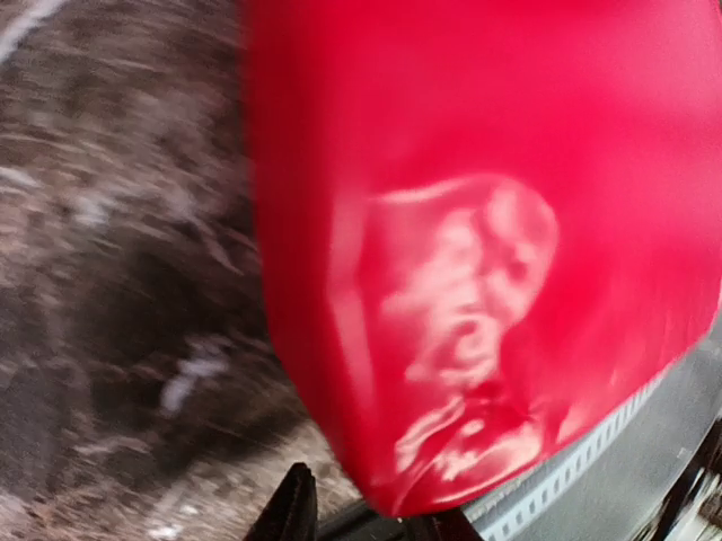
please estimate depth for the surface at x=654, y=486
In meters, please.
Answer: It's 0.320 meters away.
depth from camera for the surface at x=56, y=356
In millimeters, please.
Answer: The depth is 88 millimeters.
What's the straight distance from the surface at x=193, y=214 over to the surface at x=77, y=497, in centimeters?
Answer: roughly 10.8 centimeters
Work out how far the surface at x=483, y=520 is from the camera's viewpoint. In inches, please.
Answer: The depth is 6.7 inches.
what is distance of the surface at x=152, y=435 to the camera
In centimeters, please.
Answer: 10.3 centimeters or so.
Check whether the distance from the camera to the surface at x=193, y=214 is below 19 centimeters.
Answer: Yes
